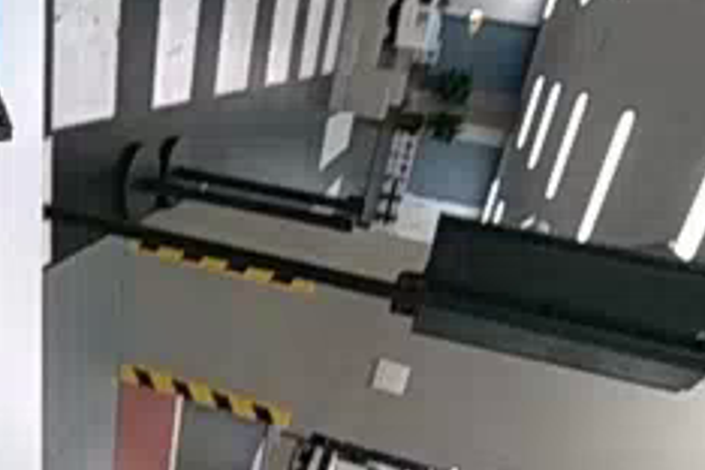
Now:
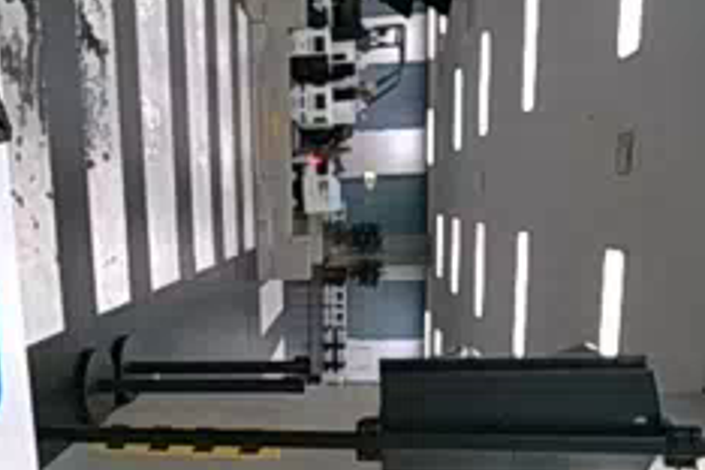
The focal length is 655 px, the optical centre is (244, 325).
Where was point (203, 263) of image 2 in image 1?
[274, 77]
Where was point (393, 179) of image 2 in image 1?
[499, 26]
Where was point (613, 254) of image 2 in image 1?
out of view
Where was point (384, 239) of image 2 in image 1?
[471, 93]
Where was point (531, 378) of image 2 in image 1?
[602, 267]
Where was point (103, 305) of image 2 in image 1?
[160, 99]
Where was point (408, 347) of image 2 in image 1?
[466, 214]
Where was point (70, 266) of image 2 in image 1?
[130, 47]
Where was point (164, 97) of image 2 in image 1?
out of view
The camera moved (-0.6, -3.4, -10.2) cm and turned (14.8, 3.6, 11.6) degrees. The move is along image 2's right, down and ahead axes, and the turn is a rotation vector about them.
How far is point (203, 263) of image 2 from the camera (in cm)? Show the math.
In image 1: (274, 77)
Lens distortion: small
Without the rotation = (274, 77) rotated by (-14.8, -3.6, -11.6) degrees = (201, 259)
Disparity in y = 259 − 263 = -4 px, too small to triangulate
Depth ≈ 463.5 cm
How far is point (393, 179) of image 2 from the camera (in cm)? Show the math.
In image 1: (499, 26)
Lens distortion: small
Without the rotation = (499, 26) rotated by (-14.8, -3.6, -11.6) degrees = (392, 180)
Disparity in x = 392 − 393 = -1 px, too small to triangulate
Depth ≈ 1217.4 cm
